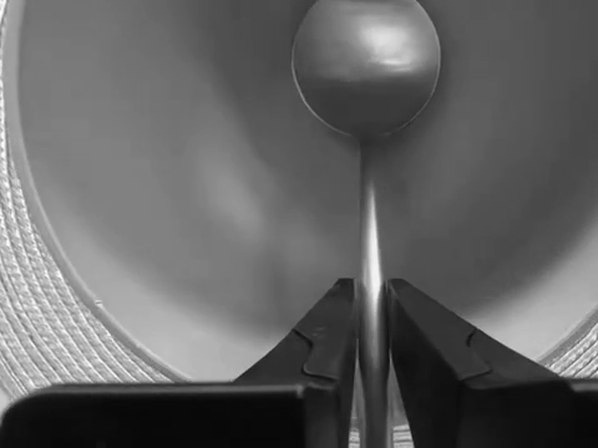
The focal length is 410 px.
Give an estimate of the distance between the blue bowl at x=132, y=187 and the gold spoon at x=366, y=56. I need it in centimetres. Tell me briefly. The distance is about 8 centimeters.
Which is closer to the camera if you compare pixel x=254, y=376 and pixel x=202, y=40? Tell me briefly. Pixel x=254, y=376, I think.
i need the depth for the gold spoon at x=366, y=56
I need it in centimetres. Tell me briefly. Roughly 13 centimeters.
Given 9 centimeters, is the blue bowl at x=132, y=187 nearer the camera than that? no
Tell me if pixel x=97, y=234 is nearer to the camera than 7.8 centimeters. no
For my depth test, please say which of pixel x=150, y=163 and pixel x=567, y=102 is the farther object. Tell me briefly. The farther one is pixel x=150, y=163.
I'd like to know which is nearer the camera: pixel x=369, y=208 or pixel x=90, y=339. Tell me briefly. pixel x=369, y=208
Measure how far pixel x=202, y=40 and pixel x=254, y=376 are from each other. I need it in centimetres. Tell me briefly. Roughly 11 centimeters in a straight line.
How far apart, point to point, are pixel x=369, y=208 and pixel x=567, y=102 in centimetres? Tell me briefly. It comes to 6 centimeters.
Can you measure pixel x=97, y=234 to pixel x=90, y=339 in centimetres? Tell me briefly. Best guess: 10 centimeters.
